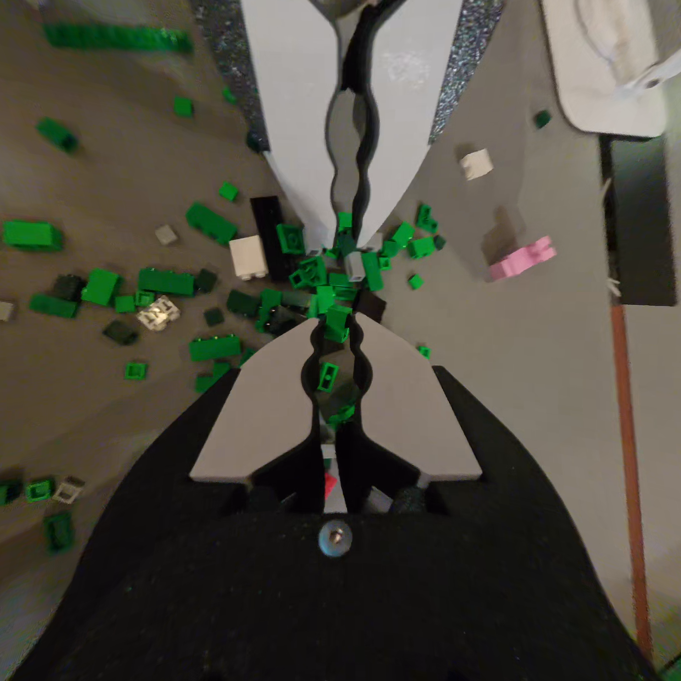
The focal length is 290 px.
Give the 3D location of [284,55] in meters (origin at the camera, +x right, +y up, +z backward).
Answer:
(-0.017, 0.087, -0.087)

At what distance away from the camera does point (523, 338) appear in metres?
0.231

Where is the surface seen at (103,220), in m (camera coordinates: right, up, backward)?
(-0.118, 0.060, -0.142)

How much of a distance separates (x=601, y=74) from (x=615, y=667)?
1.445ft

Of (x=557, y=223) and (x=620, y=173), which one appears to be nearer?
(x=557, y=223)

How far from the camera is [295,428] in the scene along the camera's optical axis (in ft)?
0.243

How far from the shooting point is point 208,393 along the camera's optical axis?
0.085 m

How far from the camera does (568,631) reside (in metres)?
0.040

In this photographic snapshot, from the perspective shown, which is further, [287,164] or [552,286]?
[552,286]

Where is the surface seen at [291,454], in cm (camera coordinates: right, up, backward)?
(-1.2, -2.7, -6.8)

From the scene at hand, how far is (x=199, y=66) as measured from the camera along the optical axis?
160 millimetres

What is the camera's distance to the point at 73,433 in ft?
0.440

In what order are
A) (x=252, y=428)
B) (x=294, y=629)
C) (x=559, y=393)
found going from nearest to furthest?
1. (x=294, y=629)
2. (x=252, y=428)
3. (x=559, y=393)

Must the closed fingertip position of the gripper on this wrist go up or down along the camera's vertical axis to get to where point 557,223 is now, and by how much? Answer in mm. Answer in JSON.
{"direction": "up", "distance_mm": 93}

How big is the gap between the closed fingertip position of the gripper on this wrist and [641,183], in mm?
380

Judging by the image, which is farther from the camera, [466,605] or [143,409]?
[143,409]

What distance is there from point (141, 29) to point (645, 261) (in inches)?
17.51

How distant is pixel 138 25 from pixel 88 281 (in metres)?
0.139

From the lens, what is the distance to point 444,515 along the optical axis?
0.053 meters

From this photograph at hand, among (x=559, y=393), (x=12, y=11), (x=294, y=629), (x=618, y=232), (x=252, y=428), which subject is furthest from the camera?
(x=618, y=232)

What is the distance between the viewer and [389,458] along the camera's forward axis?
0.220ft

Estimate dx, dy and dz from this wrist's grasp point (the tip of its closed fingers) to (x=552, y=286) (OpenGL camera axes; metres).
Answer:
(0.183, 0.037, -0.101)

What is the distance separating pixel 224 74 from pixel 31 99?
12.4 centimetres

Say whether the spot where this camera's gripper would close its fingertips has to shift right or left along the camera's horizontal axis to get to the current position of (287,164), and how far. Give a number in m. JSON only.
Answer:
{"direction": "left", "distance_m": 0.019}

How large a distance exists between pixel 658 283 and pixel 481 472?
1.275 ft

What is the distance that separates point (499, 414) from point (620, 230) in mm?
233

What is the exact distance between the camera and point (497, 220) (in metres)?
0.229
